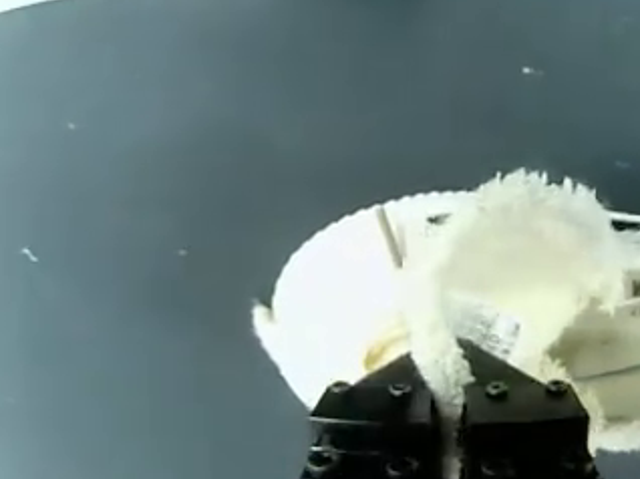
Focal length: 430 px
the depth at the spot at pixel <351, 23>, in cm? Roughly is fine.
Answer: 20 cm.
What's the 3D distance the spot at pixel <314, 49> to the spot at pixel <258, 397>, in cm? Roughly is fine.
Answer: 17 cm.
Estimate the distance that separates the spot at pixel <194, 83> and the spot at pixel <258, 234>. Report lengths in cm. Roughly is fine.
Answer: 8 cm.
